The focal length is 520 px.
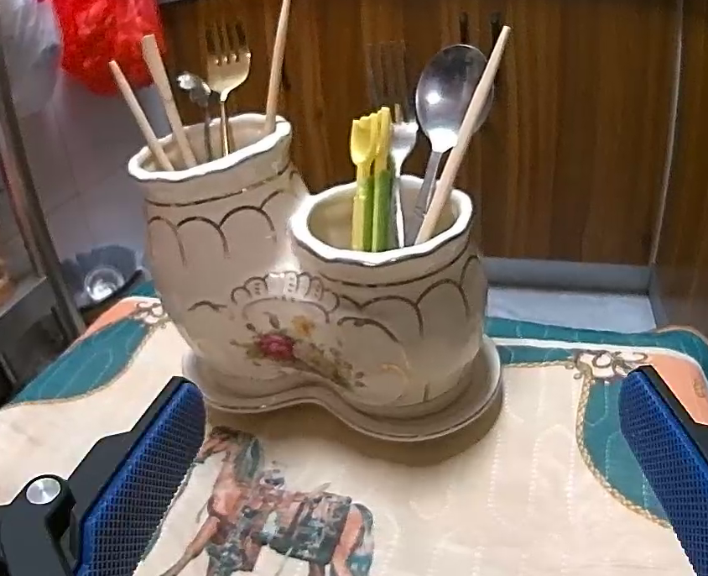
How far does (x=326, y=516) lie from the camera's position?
0.234 meters

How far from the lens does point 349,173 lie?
3.876 ft

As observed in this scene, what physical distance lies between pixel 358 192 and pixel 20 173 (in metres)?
0.478

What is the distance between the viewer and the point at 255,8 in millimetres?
1021

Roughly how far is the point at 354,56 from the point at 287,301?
92.8cm

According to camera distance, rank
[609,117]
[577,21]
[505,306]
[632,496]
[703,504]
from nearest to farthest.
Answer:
[703,504]
[632,496]
[577,21]
[609,117]
[505,306]

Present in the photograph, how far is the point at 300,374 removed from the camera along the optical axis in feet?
0.886

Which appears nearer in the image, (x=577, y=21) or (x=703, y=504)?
(x=703, y=504)

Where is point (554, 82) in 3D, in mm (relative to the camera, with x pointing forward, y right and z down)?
(918, 396, -407)

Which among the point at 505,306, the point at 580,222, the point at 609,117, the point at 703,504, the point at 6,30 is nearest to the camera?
the point at 703,504

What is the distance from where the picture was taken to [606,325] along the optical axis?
1.064 m

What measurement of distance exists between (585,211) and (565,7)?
45.0cm

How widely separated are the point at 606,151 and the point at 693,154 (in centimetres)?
22.5

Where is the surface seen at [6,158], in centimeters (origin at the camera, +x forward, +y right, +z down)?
(48.7, -40.9, -13.5)

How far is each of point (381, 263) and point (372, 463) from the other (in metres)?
0.116

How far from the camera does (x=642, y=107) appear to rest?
2.895ft

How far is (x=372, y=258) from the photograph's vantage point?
202 mm

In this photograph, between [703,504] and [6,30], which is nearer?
[703,504]

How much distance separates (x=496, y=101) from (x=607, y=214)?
1.174 ft

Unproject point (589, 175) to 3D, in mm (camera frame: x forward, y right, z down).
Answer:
(1004, 501, -234)

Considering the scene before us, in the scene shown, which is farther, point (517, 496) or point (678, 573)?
point (517, 496)

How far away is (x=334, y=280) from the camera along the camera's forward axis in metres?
0.213

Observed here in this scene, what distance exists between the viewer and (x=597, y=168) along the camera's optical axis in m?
0.987
